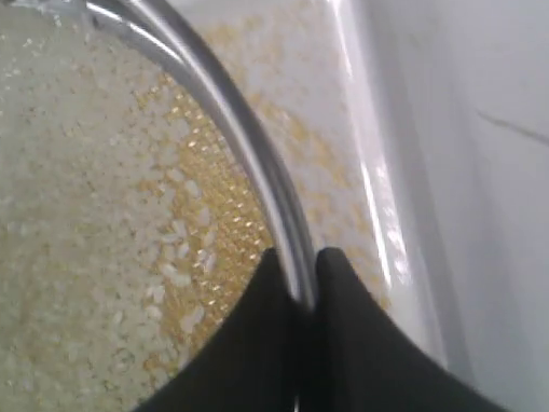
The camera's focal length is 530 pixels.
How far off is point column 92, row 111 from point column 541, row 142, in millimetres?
154 millimetres
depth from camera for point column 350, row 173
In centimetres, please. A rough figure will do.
21 centimetres
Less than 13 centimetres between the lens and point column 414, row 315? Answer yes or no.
no
